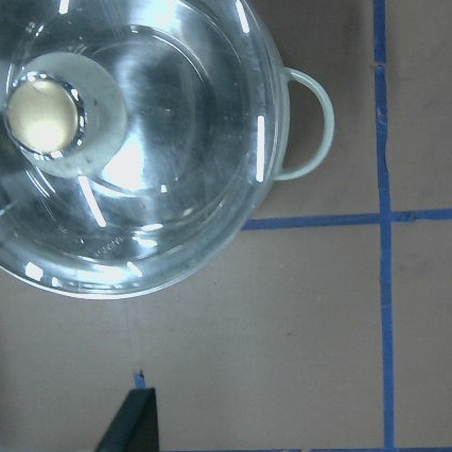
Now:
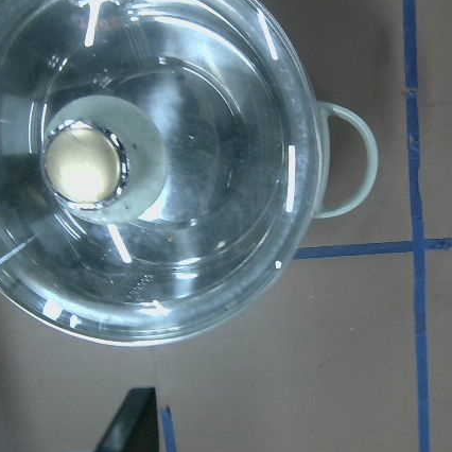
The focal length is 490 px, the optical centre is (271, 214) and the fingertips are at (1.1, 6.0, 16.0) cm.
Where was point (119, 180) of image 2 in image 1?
[77, 131]
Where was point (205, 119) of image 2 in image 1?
[176, 88]
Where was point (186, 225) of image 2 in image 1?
[157, 191]
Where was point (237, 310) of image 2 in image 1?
[198, 266]
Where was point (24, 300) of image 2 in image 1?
[6, 262]
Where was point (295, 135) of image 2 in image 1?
[253, 97]
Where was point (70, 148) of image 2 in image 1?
[30, 98]
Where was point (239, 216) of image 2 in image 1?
[207, 183]
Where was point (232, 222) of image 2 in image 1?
[201, 188]
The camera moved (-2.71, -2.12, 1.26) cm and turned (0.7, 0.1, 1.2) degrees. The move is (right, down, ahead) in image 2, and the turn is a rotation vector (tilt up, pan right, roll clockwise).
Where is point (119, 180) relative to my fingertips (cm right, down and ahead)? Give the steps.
Match in image 1: (77, 131)
Lens distortion: small
Without the rotation = (77, 131) rotated by (-0.7, -0.1, -1.2) degrees = (75, 141)
Shift in x = 75 - 119 = -44 px
Pixels from centre = 75 - 271 = -196 px
Depth = (focal length * move right - pixels from centre * move ahead) / shift = (490 * (-2.71) - (-196) * 1.26) / (-44) = (-1327.9 - (-246.96)) / (-44) = -1080.94 / (-44) = 24.6 cm
Right of the camera = (x - centre x) * depth / focal length = (119 - 271) * 24.6 / 490 = -7.6 cm
Down from the camera = (y - centre y) * depth / focal length = (180 - 214) * 24.6 / 490 = -1.7 cm
Offset = (right, down, depth) - fingertips = (-7.6, -1.7, 24.6) - (1.1, 6.0, 16.0) = (-8.7, -7.7, 8.6) cm
Between the fingers? no
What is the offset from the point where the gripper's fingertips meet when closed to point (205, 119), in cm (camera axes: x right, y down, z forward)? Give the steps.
Match in image 1: (176, 88)
Lens distortion: small
Without the rotation = (176, 88) rotated by (-0.7, -0.1, -1.2) degrees = (173, 96)
Shift in x = 173 - 205 = -32 px
Pixels from centre = 173 - 271 = -98 px
Depth = (focal length * move right - pixels from centre * move ahead) / shift = (490 * (-2.71) - (-98) * 1.26) / (-32) = (-1327.9 - (-123.48)) / (-32) = -1204.42 / (-32) = 37.6 cm
Right of the camera = (x - centre x) * depth / focal length = (205 - 271) * 37.6 / 490 = -5.1 cm
Down from the camera = (y - centre y) * depth / focal length = (119 - 214) * 37.6 / 490 = -7.3 cm
Offset = (right, down, depth) - fingertips = (-5.1, -7.3, 37.6) - (1.1, 6.0, 16.0) = (-6.2, -13.3, 21.6) cm
Between the fingers? no
